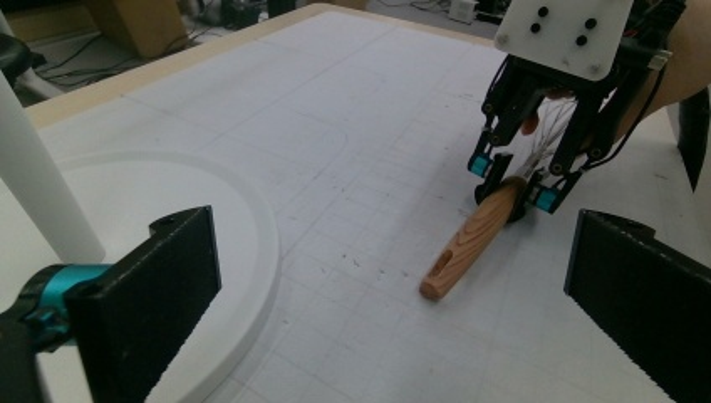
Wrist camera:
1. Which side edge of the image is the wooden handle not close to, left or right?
Left.
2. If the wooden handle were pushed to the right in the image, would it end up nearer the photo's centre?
No.
